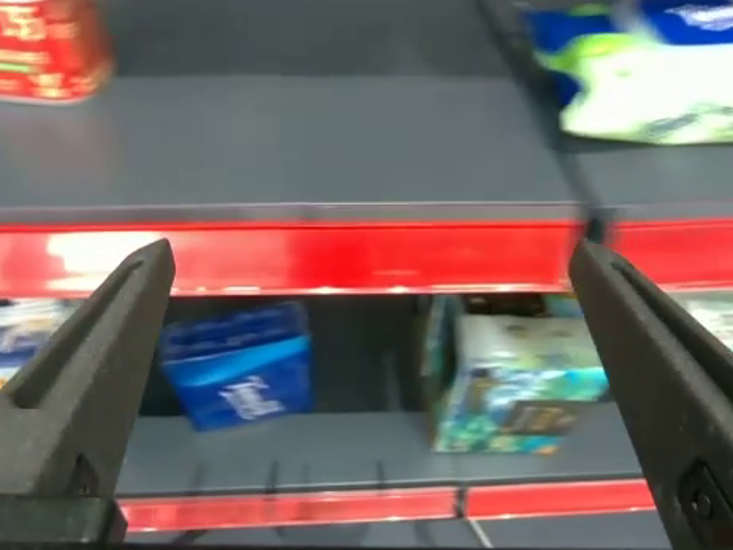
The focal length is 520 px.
The spot at pixel [638, 24] — depth? A rough figure will do.
31 cm

The spot at pixel [160, 194] is it farther from camera than the spot at pixel [336, 357]? Write 1 for yes and 0 for no.
0

How far is the spot at pixel [10, 236] away from the spot at pixel [336, 357]? A rough figure will do.
44 cm

Estimate the camera's range to the spot at pixel [76, 373]. A rough figure will do.
8 cm

Distance between the spot at pixel [60, 19] and the spot at pixel [638, 24] please
A rough figure will do.
33 cm

